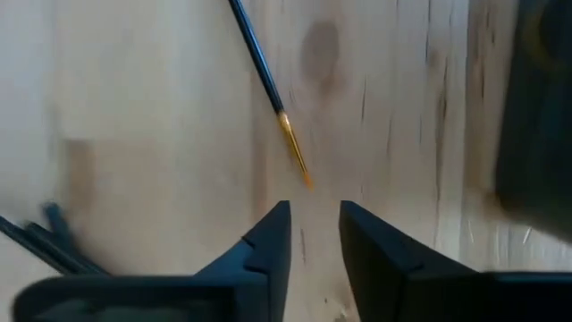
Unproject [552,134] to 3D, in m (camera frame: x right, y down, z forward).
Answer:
(0.108, -0.011, 0.119)

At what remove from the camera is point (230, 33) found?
12.3cm

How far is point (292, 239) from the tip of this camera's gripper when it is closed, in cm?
2.6

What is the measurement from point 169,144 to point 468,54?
0.14 meters

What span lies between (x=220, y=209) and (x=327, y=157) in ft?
0.17

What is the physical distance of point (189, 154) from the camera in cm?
12.5

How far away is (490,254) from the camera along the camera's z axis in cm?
13.0

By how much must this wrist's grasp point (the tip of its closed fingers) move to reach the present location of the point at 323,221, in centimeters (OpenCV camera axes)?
(0.3, 0.8, 1.8)

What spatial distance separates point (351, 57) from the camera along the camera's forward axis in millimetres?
125

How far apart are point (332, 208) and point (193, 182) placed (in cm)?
6.2

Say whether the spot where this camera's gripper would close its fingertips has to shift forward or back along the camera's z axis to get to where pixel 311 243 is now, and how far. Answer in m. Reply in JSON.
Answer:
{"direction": "forward", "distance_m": 0.018}

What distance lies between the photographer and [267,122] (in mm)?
125

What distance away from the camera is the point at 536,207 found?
0.409 ft

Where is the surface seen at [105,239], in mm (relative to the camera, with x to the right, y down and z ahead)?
(-81, 34, 125)

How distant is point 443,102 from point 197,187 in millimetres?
114

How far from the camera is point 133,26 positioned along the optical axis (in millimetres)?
122

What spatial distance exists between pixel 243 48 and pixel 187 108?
35mm

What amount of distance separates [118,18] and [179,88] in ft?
0.13

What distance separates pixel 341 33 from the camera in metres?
0.12

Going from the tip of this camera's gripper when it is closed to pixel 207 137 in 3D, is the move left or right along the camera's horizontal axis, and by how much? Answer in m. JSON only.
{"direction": "left", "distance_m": 0.047}

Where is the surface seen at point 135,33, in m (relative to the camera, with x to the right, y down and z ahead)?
(-0.067, -0.054, 0.122)

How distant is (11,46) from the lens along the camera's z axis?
12.1 centimetres
